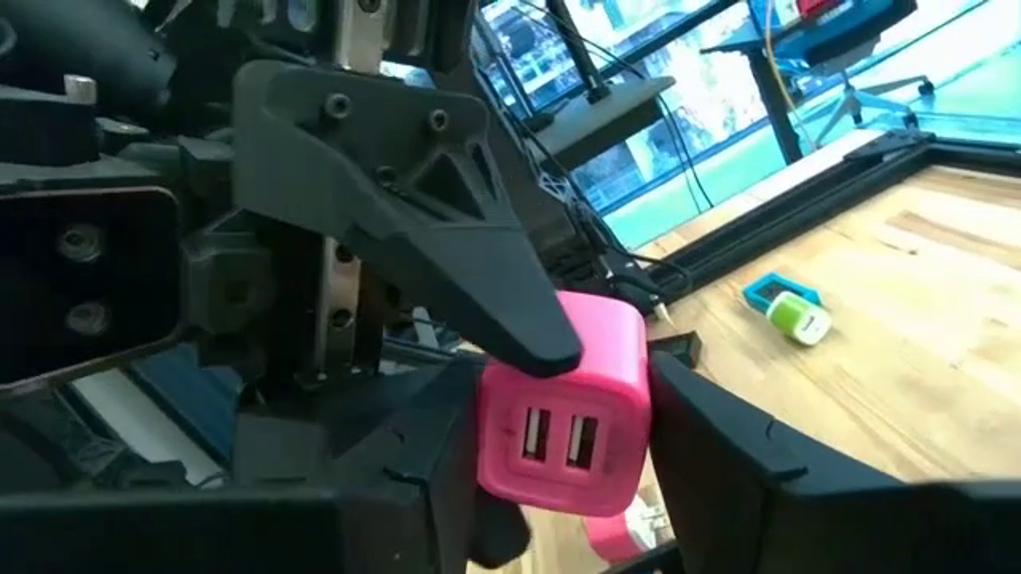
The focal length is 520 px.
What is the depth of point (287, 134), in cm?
9.7
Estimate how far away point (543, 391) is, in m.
0.086
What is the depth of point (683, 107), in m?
3.199
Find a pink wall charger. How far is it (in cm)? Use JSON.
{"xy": [562, 423], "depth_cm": 8.6}
